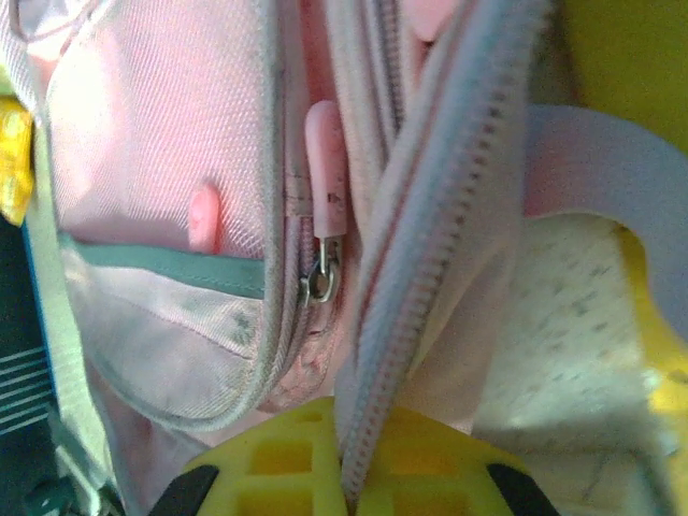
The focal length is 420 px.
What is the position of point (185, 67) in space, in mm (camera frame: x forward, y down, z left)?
(148, -69, 57)

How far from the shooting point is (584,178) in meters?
0.10

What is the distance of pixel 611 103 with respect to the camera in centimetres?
10.7

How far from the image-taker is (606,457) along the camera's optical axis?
0.427ft

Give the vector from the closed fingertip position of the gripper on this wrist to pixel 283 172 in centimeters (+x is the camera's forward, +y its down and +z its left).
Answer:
(3.2, -6.1, 2.0)

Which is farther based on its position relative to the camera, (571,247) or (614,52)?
(571,247)

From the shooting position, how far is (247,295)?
0.14 meters

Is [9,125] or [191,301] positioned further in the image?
[9,125]

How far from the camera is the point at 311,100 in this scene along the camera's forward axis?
12.2 centimetres

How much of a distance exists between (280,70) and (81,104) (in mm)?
144

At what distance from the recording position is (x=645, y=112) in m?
0.10

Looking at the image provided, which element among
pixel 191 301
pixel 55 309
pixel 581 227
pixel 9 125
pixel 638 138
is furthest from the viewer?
pixel 55 309

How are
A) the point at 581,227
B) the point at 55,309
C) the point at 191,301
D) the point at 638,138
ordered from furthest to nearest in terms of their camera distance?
the point at 55,309 > the point at 191,301 > the point at 581,227 > the point at 638,138

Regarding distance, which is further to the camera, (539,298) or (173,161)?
(173,161)

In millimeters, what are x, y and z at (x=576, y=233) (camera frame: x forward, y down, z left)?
(123, -8, -68)

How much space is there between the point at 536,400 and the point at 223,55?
15.4cm

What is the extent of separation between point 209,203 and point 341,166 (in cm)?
5.7

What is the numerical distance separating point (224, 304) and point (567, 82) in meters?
0.13

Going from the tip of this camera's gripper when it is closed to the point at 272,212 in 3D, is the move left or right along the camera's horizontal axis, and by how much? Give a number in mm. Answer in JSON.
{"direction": "left", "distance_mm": 23}

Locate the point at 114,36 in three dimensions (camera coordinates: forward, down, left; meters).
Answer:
(0.174, -0.094, 0.096)

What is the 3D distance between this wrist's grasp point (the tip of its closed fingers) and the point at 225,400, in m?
0.08

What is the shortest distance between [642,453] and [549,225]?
7.3cm

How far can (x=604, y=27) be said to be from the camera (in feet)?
0.34

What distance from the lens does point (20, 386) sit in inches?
24.13

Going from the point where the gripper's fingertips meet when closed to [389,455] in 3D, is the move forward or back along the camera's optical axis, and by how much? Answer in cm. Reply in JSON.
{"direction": "back", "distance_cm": 2.3}

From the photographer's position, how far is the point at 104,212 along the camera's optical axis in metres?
0.20

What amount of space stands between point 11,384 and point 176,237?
63.0cm
